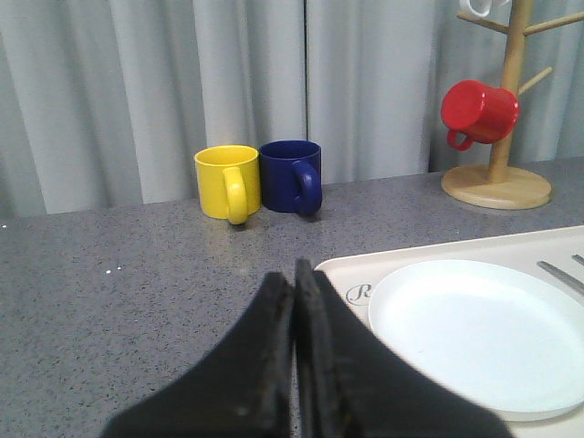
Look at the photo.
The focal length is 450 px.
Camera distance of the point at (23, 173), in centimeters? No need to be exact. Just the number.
66
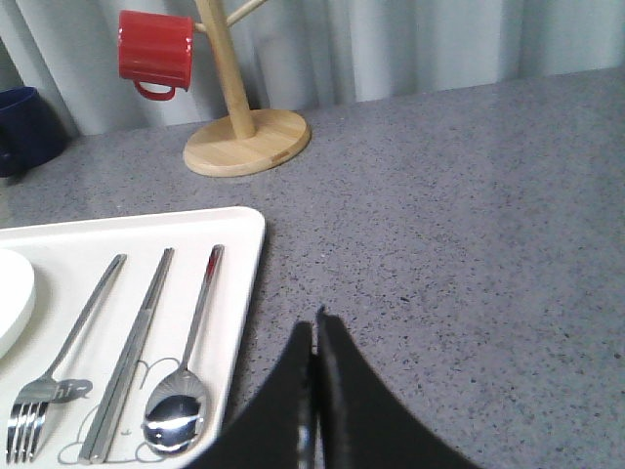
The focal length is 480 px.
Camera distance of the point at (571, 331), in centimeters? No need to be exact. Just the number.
29
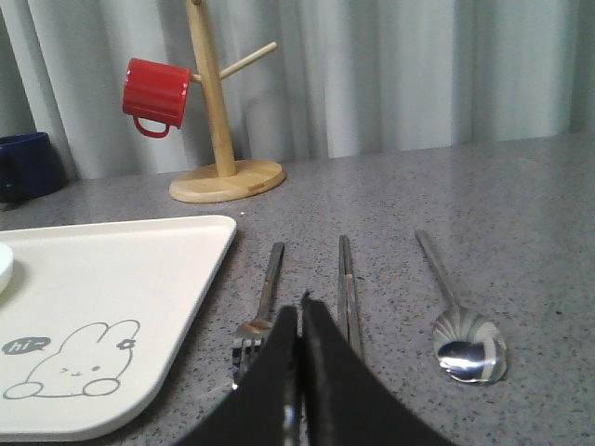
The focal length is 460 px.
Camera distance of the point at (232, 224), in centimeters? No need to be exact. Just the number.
43
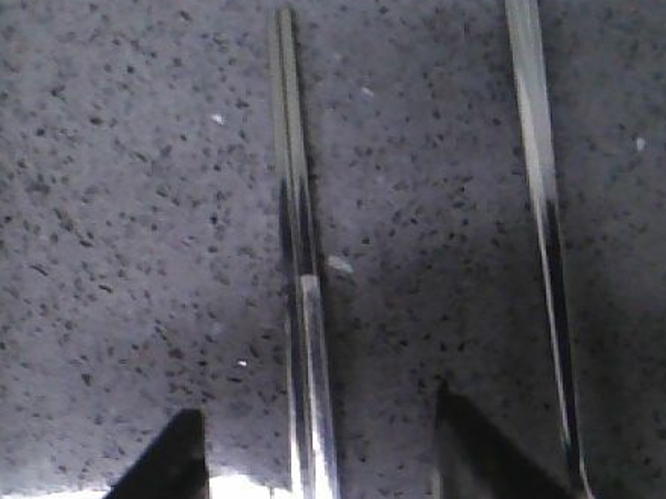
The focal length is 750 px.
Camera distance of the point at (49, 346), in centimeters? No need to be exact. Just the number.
20
